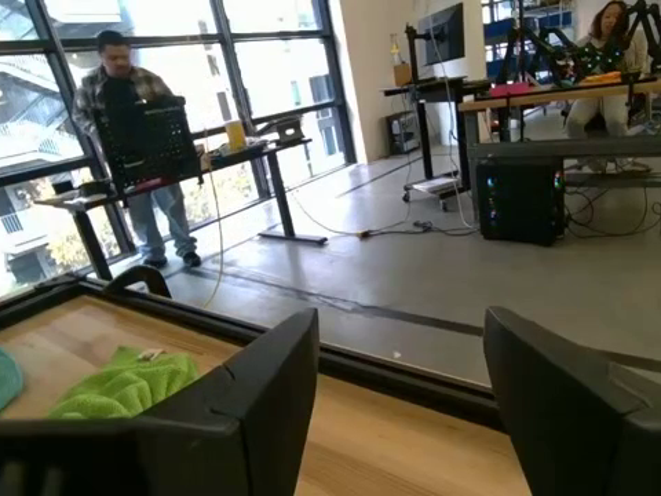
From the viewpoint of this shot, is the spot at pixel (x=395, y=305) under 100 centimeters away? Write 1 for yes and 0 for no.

0

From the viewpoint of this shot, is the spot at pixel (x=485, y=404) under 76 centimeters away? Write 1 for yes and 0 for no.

1

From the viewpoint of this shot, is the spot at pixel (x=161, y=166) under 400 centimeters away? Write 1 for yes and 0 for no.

1

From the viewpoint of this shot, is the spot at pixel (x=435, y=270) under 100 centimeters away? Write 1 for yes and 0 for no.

0

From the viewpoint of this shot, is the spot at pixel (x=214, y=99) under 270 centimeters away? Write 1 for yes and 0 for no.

0

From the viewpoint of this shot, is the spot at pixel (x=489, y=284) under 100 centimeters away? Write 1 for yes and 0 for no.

0

